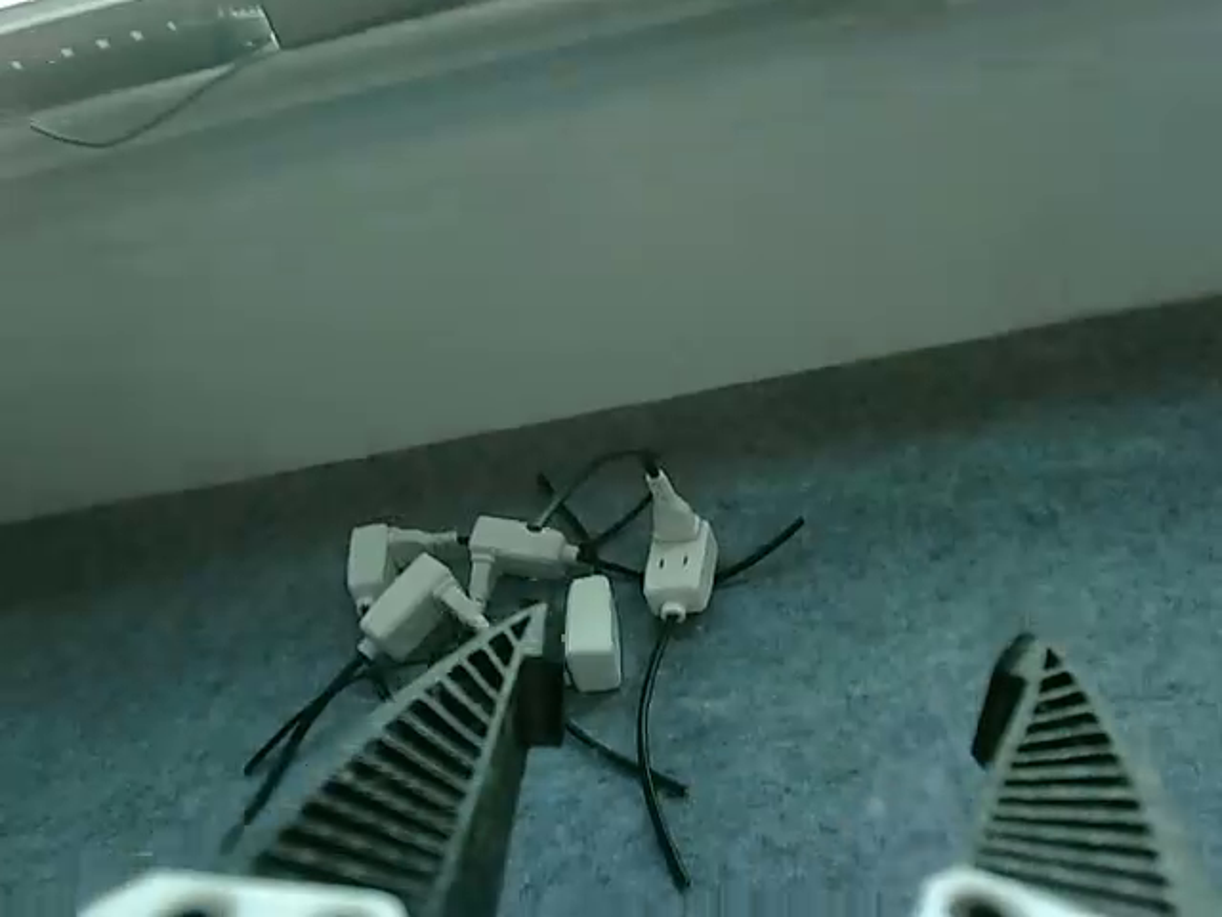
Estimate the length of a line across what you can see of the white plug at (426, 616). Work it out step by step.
Real size ~ 4.7 cm
Endpoints: (387, 656), (459, 585)
Size in pixels = sqrt((459 - 387)**2 + (656 - 585)**2) = 101 px
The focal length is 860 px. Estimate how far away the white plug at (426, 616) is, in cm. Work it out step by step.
Distance from the camera = focal length * real size / size in pixels = 860 * 4.7 / 101 = 40.0 cm
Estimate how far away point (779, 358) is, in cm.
59.1
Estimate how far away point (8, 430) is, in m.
0.621
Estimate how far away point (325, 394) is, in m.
0.605
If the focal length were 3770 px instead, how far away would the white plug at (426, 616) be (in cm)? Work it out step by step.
Distance from the camera = focal length * real size / size in pixels = 3770 * 4.7 / 101 = 175.4 cm
